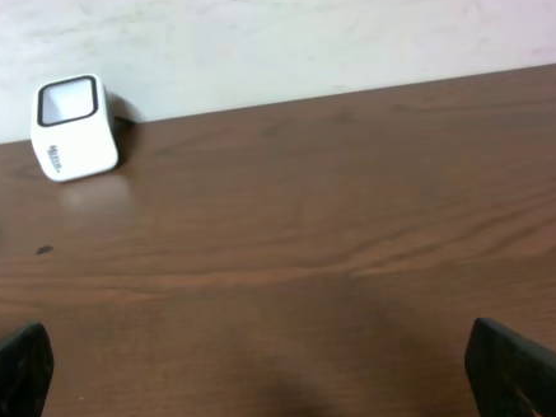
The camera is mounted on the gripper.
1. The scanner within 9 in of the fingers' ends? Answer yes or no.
No.
